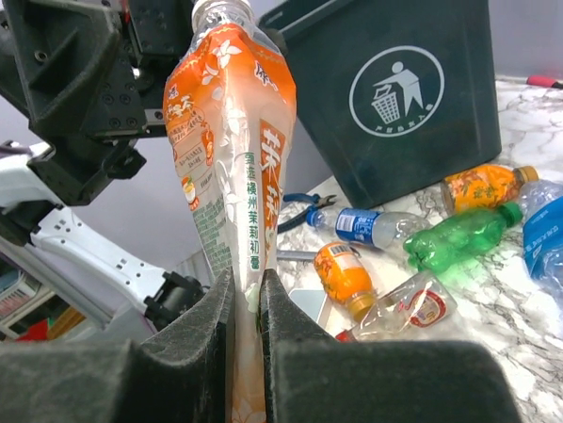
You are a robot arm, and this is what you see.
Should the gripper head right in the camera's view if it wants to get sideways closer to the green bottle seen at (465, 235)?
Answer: yes
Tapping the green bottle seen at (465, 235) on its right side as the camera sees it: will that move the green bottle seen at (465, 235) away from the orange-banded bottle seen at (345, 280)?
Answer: no
